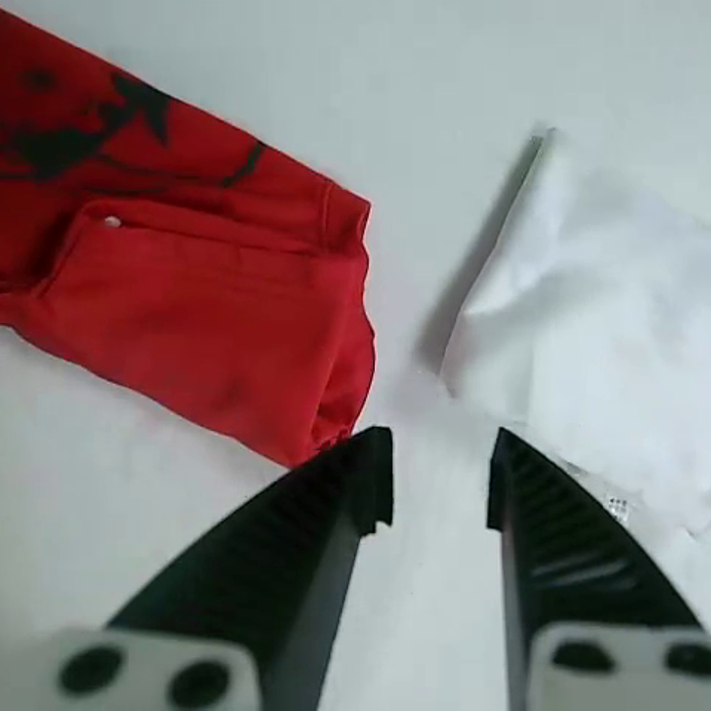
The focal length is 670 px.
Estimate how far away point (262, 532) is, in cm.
10.1
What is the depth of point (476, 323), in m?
0.287
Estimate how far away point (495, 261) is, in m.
0.303
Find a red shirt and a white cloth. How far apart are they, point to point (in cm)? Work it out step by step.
Red shirt: pixel (162, 251), depth: about 25.5 cm
White cloth: pixel (618, 336), depth: about 30.8 cm
Offset across the image: about 19.1 cm
Depth offset = 30.8 - 25.5 = 5.3 cm
Straight-line distance = sqrt(offset across the image^2 + depth offset^2) = sqrt(19.1^2 + 5.3^2) = 19.8 cm
